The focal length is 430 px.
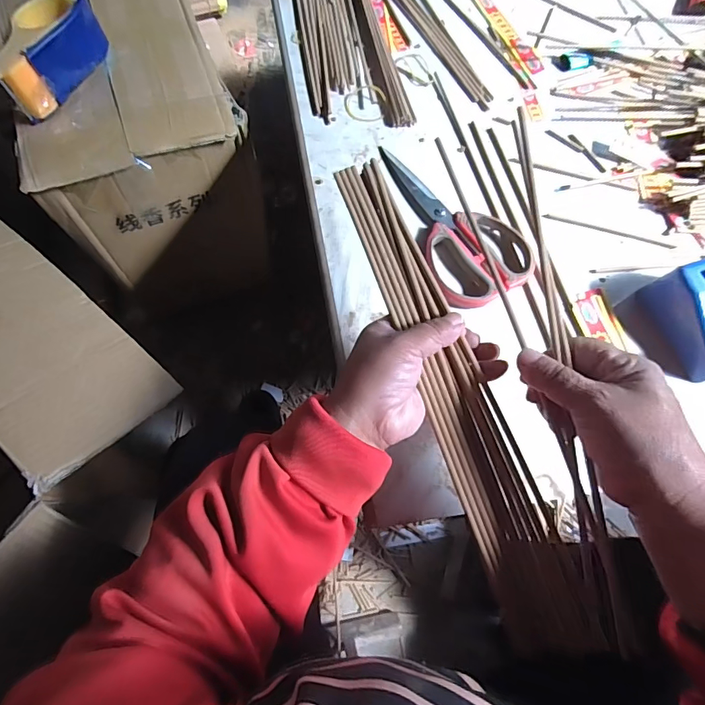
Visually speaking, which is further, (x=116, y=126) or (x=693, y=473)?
(x=116, y=126)

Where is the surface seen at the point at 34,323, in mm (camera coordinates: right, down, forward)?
(-327, -30, 408)

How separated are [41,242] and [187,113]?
457mm

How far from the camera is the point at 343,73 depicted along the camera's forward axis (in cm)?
50.5

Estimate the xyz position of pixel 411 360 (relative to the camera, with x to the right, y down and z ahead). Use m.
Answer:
(0.036, 0.005, 0.284)

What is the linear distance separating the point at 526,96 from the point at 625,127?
115 millimetres

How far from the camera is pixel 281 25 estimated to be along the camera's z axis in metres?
0.529

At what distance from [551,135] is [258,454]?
477 millimetres

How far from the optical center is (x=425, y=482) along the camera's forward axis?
1.202 ft

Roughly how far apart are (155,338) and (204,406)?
16.2cm

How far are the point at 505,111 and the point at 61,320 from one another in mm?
541

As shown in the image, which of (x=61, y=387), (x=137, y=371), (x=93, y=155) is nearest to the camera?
(x=61, y=387)

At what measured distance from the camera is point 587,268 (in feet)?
1.495

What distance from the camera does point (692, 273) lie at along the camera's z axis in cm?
40.5

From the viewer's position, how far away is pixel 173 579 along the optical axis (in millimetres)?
249

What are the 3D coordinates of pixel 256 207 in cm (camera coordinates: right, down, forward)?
(-16.4, -24.3, 70.6)

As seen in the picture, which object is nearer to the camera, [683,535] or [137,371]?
[683,535]

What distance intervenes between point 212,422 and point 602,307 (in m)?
0.641

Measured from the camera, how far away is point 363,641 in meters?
0.681

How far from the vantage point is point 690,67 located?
1.798 feet

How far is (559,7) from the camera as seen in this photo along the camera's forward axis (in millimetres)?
580

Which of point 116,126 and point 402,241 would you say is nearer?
point 402,241

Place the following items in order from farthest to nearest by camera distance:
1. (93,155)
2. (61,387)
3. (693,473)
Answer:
(93,155), (61,387), (693,473)
